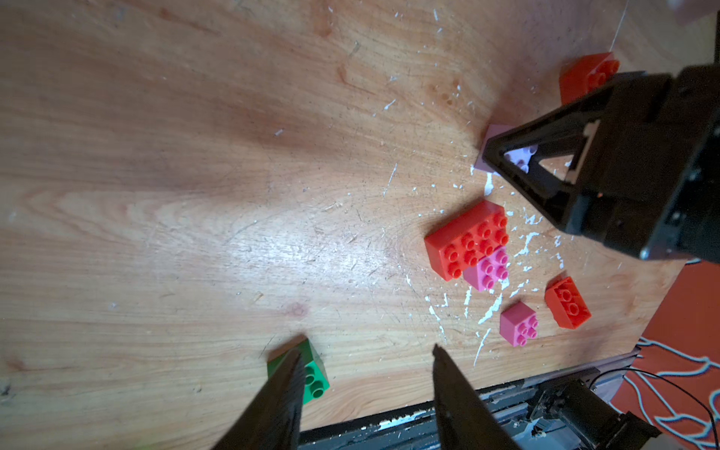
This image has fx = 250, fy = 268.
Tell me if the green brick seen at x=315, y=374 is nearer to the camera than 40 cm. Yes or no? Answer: yes
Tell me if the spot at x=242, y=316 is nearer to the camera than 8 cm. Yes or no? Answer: no
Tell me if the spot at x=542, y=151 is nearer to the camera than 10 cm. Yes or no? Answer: no
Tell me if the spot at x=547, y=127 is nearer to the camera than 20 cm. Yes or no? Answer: yes
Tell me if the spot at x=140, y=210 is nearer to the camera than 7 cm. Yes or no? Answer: no
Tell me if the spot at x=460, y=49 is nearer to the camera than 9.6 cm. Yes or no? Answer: no
